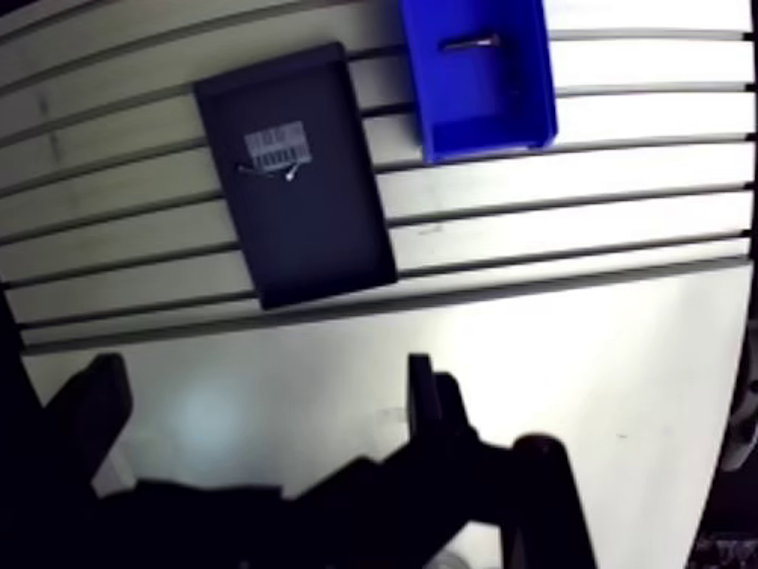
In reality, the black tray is 12.7 centimetres wide.
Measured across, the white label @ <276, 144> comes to 4.8 centimetres.
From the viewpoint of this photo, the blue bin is 45.6 centimetres away.
